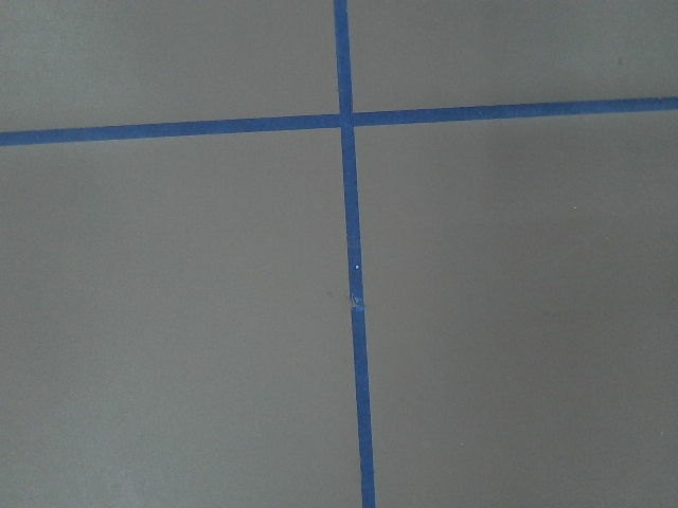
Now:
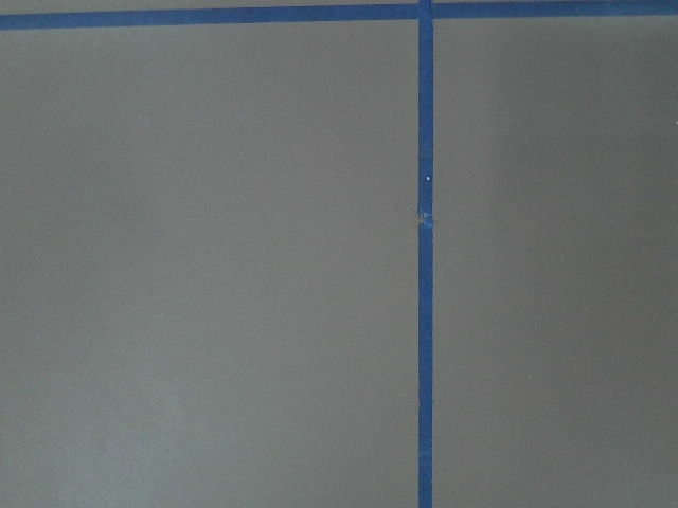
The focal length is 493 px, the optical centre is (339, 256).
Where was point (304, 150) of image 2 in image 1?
[243, 246]
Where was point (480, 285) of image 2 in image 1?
[410, 360]
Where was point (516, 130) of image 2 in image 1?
[433, 221]
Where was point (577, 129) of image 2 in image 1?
[487, 218]
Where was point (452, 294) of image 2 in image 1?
[386, 371]
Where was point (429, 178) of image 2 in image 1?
[358, 266]
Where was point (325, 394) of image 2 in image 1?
[273, 470]
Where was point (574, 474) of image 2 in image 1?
out of view
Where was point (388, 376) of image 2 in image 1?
[331, 450]
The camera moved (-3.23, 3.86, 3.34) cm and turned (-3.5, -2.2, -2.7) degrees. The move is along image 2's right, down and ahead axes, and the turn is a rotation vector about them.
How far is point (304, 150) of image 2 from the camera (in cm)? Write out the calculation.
In image 1: (243, 246)
Lens distortion: small
Corrected for the turn = (243, 246) rotated by (3.5, 2.2, 2.7) degrees = (264, 212)
Parallax in y = 212 − 150 = 62 px
Pixels from centre = 212 − 256 = -44 px
Depth = (focal length × move down − pixels from centre × move ahead) / parallax = (493 × 3.86 − (-44) × 3.34) / 62 = (1902.98 − (-146.96)) / 62 = 2049.94 / 62 = 33.1 cm
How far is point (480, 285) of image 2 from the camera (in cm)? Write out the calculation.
In image 1: (410, 360)
Lens distortion: small
Corrected for the turn = (410, 360) rotated by (3.5, 2.2, 2.7) degrees = (424, 333)
Parallax in x = 424 − 480 = -56 px
Pixels from centre = 424 − 339 = 85 px
Depth = (focal length × move right − pixels from centre × move ahead) / parallax = (493 × (-3.23) − 85 × 3.34) / (-56) = (-1592.39 − 283.9) / (-56) = -1876.29 / (-56) = 33.5 cm
